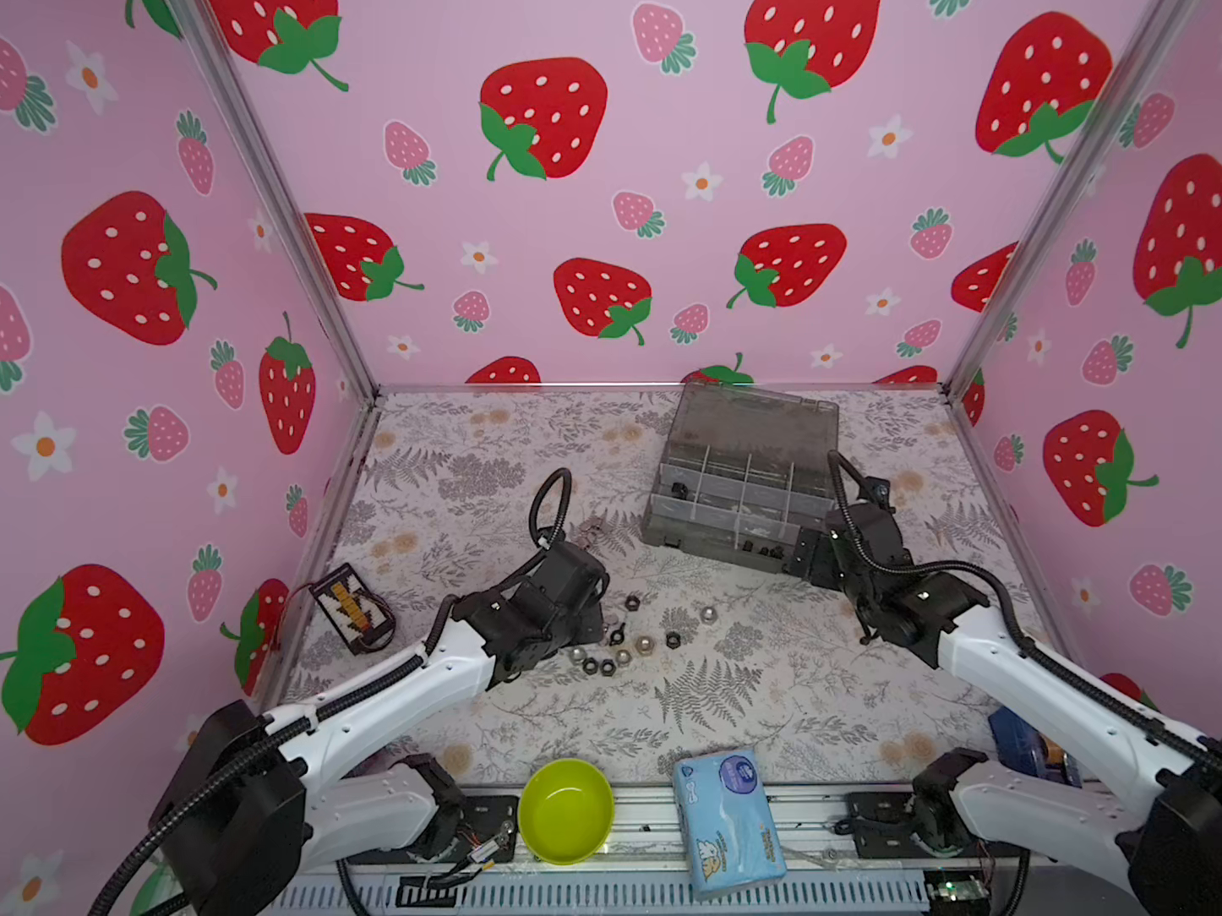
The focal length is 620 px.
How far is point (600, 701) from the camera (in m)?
0.85
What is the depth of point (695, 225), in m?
1.01
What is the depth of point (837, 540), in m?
0.66
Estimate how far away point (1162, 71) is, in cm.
80.1
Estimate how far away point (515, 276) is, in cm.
108.4
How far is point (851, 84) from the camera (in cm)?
84.7
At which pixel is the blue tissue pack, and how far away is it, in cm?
(729, 833), 69.2 cm
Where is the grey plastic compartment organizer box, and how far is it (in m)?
(751, 455), 1.149 m
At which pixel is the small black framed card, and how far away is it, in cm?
(348, 604), 92.6 cm
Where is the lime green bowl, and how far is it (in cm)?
(567, 808), 76.3 cm
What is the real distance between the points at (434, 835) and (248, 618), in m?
0.46
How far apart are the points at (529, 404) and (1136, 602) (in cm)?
100.2
